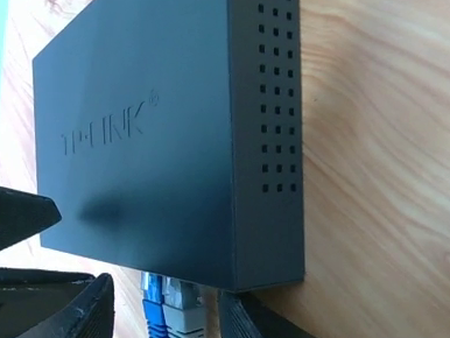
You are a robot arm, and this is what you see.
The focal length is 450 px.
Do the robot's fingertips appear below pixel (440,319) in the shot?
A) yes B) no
B

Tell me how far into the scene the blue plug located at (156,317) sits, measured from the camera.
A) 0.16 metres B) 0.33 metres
A

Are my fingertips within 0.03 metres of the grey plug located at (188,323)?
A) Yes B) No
A

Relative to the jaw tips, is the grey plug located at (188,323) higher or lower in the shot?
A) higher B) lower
B

